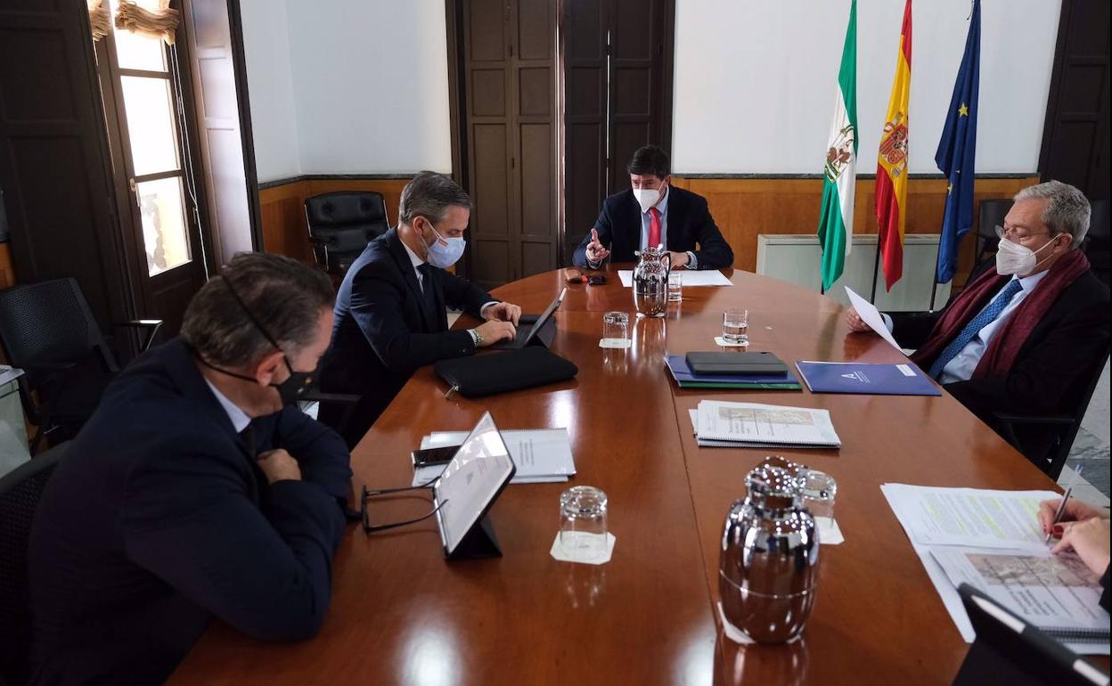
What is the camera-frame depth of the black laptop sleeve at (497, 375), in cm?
210.2
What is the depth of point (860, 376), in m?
2.129
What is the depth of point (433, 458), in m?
1.614
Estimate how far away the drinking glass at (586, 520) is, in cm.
133.6
